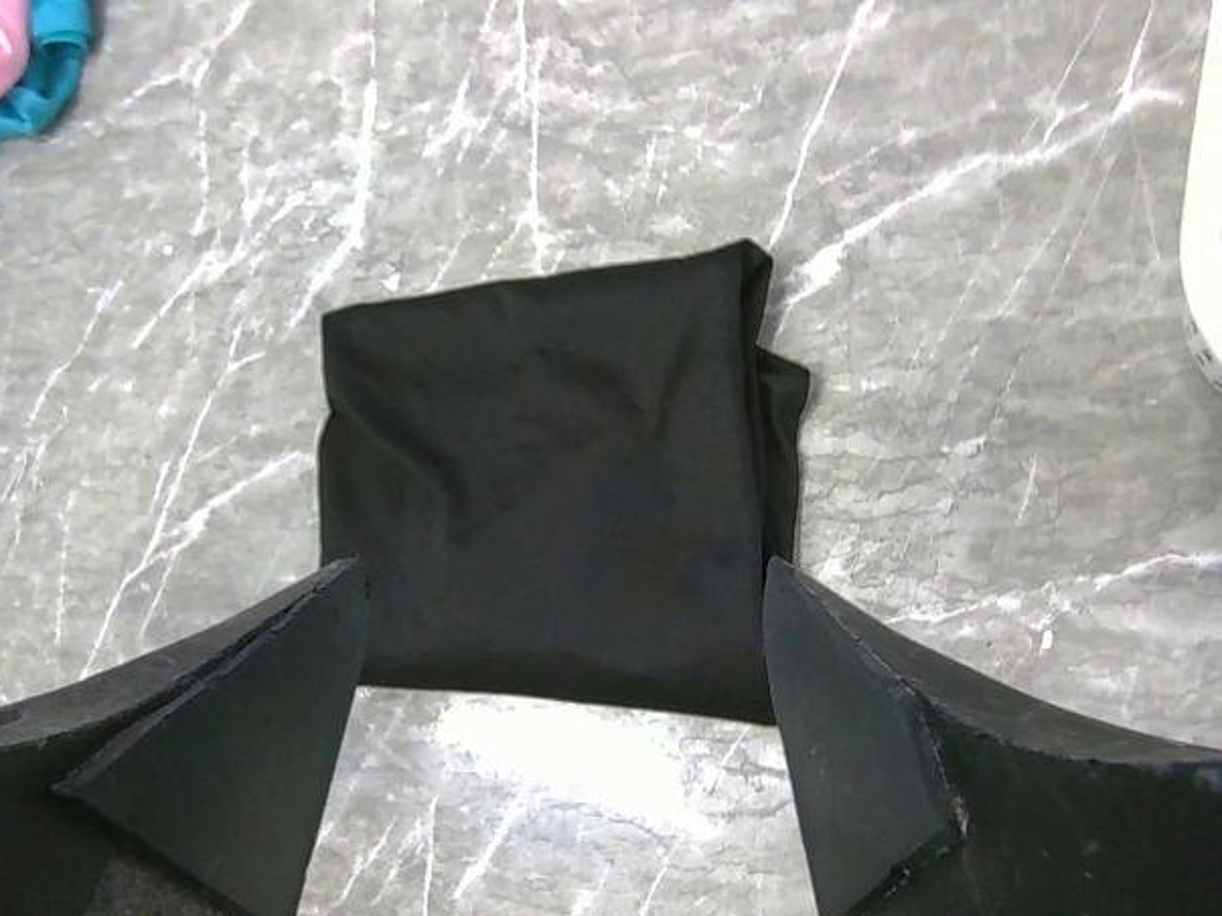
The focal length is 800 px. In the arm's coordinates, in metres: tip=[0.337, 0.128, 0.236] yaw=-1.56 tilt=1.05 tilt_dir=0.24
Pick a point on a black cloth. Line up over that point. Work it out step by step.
Black cloth: at (558, 461)
Spot straight below the gripper: (764, 586)
Gap right in the picture ≈ -0.085 m
Gap up in the picture ≈ 0.056 m
Picture right, in the arm's axes = (cos(yaw), sin(yaw)) = (cos(-1.56), sin(-1.56)) = (0.011, -1.000)
Picture up, in the arm's axes = (-sin(yaw), cos(yaw)) = (1.000, 0.011)
Move = gap right · picture right + gap up · picture up = -0.085 · (0.011, -1.000) + 0.056 · (1.000, 0.011) = (0.055, 0.086) m
Target = tip + move = (0.337, 0.128) + (0.055, 0.086) = (0.392, 0.214) m
Length of the move = √(0.055² + 0.086²) = 0.102 m
Lined up to begin with (within 0.02 m)? 0.102 ≥ 0.02, so no
